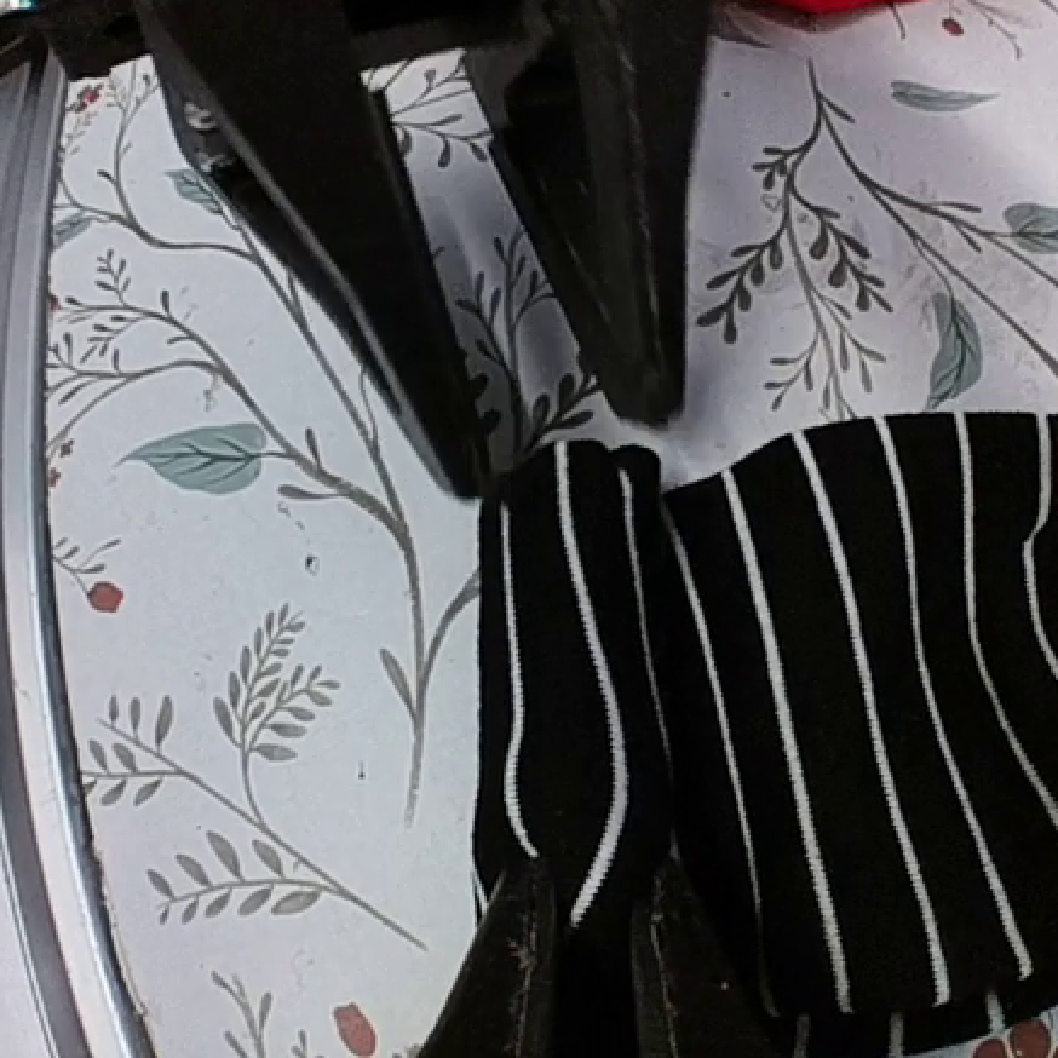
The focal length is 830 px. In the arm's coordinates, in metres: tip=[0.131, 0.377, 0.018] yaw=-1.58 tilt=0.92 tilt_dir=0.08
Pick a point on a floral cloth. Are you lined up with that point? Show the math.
Floral cloth: pixel (1020, 192)
Where the gripper would land if lowered vertically: (595, 893)
Error right in the picture ≈ 0.091 m
Error up in the picture ≈ 0.122 m
Picture right, in the arm's axes = (cos(yaw), sin(yaw)) = (cos(-1.58), sin(-1.58)) = (-0.009, -1.000)
Picture up, in the arm's axes = (-sin(yaw), cos(yaw)) = (1.000, -0.009)
Move = error right × picture right + error up × picture up = 0.091 × (-0.009, -1.000) + 0.122 × (1.000, -0.009) = (0.121, -0.092) m
New position = tip + move = (0.131, 0.377) + (0.121, -0.092) = (0.252, 0.285) m
Length of the move = √(0.121² + (-0.092)²) = 0.152 m
Lined up (within 0.02 m)? 0.152 ≥ 0.02, so no
